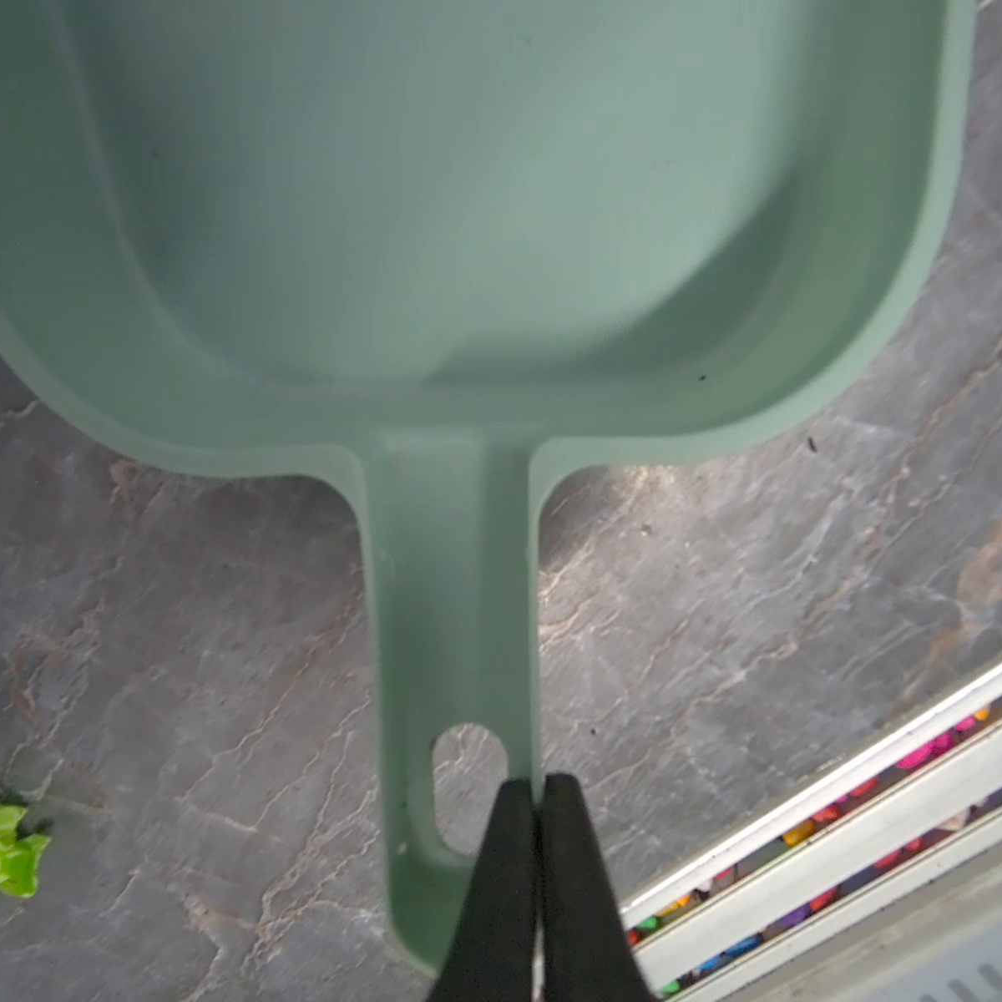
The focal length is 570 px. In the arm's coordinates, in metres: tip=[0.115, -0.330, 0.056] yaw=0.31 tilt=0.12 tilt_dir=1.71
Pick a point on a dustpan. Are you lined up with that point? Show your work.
Dustpan: pixel (435, 217)
Going straight down, the gripper lands at: (515, 642)
Error right in the image ≈ -0.014 m
Error up in the image ≈ 0.090 m
Image right, in the arm's axes = (cos(yaw), sin(yaw)) = (cos(0.31), sin(0.31)) = (0.952, 0.305)
Image up, in the arm's axes = (-sin(yaw), cos(yaw)) = (-0.305, 0.952)
Move = error right × image right + error up × image up = -0.014 × (0.952, 0.305) + 0.090 × (-0.305, 0.952) = (-0.041, 0.081) m
Goal = tip + move = (0.115, -0.330) + (-0.041, 0.081) = (0.074, -0.249) m
Distance to move = √((-0.041)² + 0.081²) = 0.091 m
Lined up (within 0.02 m)? 0.091 ≥ 0.02, so no
